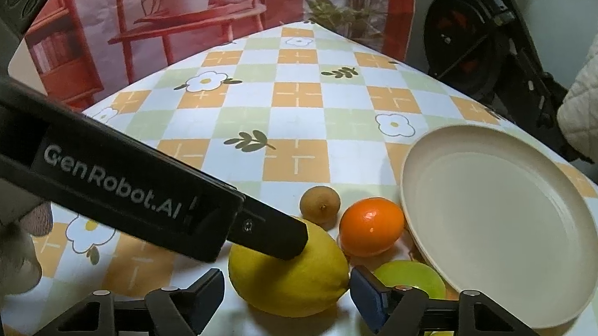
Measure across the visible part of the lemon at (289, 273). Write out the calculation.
Real size ≈ 5.2 cm
Edges: (237, 292), (343, 254)
Apparent size = √((343 - 237)² + (292 - 254)²) = 113 px
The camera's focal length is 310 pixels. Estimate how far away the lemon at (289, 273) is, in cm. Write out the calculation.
Distance = focal length · real size / apparent size = 310 · 5.2 / 113 = 14.3 cm
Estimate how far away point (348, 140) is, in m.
0.282
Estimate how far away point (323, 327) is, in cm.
17.3
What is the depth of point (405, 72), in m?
0.380
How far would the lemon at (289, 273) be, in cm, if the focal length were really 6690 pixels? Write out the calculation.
Distance = focal length · real size / apparent size = 6690 · 5.2 / 113 = 307.9 cm
